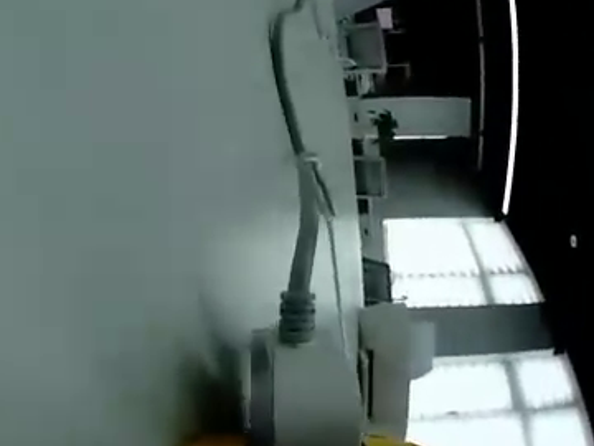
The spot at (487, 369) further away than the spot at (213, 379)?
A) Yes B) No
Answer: A
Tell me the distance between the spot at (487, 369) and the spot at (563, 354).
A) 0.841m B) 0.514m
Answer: A
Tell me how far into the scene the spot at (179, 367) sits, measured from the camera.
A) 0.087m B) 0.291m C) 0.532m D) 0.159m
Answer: A
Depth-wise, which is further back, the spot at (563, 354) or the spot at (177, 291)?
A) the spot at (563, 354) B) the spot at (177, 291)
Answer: A
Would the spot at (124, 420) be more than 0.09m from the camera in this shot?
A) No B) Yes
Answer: A
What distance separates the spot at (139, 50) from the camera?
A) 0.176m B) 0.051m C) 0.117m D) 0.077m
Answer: D
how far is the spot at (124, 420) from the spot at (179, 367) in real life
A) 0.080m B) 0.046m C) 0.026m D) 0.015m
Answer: C
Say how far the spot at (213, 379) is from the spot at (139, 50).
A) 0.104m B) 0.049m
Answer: A
